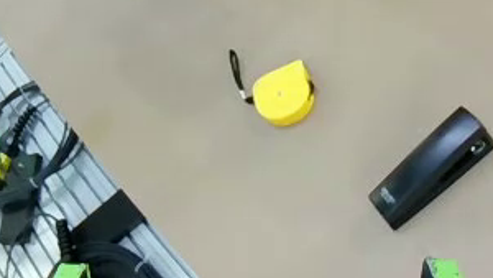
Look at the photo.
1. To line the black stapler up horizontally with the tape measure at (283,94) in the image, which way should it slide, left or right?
left
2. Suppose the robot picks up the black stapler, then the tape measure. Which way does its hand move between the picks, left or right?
left
